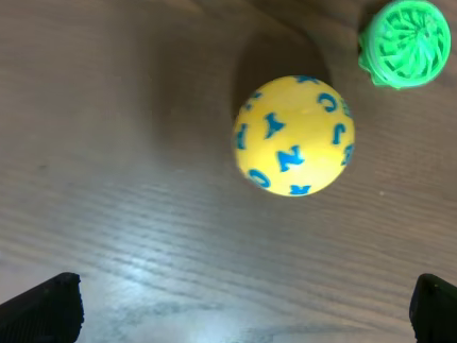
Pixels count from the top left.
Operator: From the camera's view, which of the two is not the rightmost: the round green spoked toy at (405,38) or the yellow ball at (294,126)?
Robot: the yellow ball
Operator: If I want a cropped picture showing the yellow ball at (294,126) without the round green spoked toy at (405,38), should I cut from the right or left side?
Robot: right
